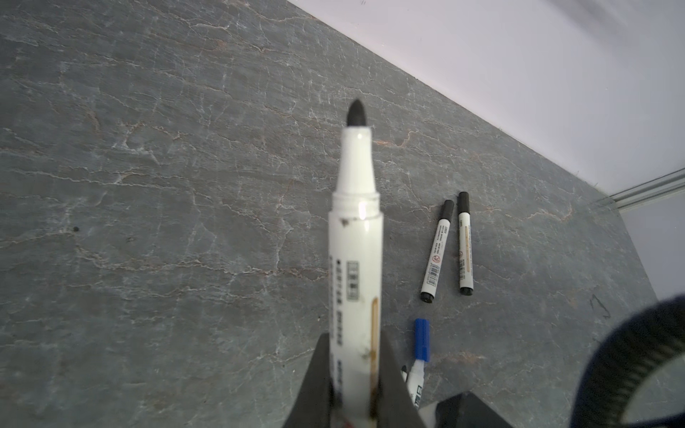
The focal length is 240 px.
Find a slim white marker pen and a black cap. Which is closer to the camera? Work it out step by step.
Slim white marker pen: pixel (355, 216), depth ≈ 5.3 cm
Black cap: pixel (462, 202), depth ≈ 33.8 cm
Comparison: 5.3 < 33.8
Answer: slim white marker pen
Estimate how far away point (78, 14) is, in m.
0.230
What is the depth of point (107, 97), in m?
0.212
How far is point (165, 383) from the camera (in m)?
0.157
